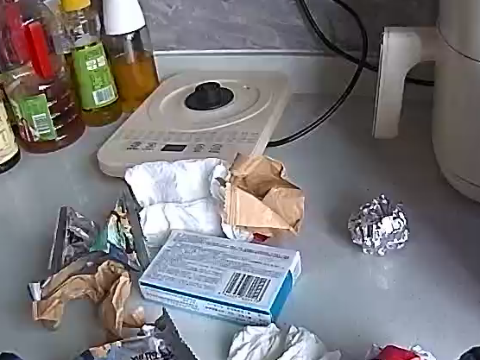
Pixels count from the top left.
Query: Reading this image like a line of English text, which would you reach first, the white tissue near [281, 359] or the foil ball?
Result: The white tissue.
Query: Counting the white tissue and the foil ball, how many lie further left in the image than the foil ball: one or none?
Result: One.
